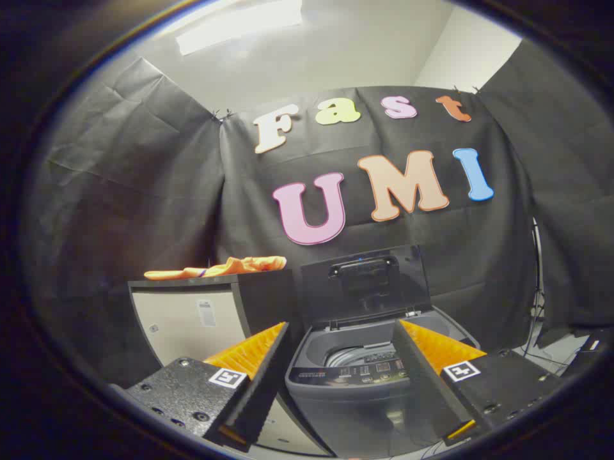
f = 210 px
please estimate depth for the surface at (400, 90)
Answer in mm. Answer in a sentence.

The camera is separated from the surface at (400, 90) by 811 millimeters.

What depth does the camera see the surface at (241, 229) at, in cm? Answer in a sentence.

The distance from the camera to the surface at (241, 229) is 92.1 centimeters.

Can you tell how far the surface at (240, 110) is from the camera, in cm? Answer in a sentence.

The surface at (240, 110) has a depth from the camera of 109.8 centimeters.

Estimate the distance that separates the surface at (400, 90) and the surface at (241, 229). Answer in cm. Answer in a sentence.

Between the surface at (400, 90) and the surface at (241, 229), the distance is 117.2 centimeters.

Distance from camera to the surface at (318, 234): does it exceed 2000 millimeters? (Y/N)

N

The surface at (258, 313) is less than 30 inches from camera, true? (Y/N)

Y

